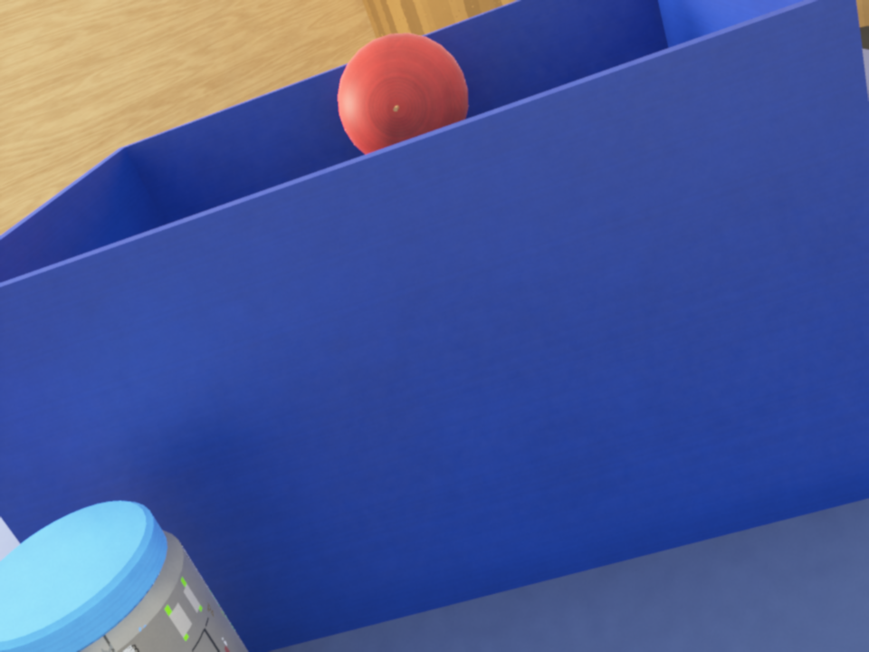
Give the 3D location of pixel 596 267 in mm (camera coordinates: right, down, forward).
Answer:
(64, -23, 330)

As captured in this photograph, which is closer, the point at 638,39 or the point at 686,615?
the point at 686,615

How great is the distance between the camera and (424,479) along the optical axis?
376 mm

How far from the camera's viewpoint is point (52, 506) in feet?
1.265

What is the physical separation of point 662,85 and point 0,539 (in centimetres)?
57.9

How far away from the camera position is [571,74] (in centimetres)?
58.1

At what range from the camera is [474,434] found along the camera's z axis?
365mm

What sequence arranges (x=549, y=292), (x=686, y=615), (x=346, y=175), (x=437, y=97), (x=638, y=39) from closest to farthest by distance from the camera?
(x=346, y=175), (x=549, y=292), (x=686, y=615), (x=437, y=97), (x=638, y=39)

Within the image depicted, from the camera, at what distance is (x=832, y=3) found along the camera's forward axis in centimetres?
28.5

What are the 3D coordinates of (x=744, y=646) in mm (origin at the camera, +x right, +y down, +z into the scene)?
(124, 128, 334)

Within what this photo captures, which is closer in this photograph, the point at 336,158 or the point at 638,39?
the point at 638,39

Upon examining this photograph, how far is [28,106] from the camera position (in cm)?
341.5

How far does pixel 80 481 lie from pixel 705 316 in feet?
0.927

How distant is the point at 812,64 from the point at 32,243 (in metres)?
0.397

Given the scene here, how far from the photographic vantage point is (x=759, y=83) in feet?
0.976

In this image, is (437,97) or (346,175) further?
(437,97)

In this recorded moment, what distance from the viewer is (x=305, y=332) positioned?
0.344 metres

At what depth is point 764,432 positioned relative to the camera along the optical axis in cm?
36.3

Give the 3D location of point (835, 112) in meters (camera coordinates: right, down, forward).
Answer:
(0.145, -0.077, 0.302)

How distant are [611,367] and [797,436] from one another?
0.090 meters

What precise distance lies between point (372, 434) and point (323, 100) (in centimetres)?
31.0

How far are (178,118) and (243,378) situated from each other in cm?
388.3

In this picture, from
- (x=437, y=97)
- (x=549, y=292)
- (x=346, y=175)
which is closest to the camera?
(x=346, y=175)
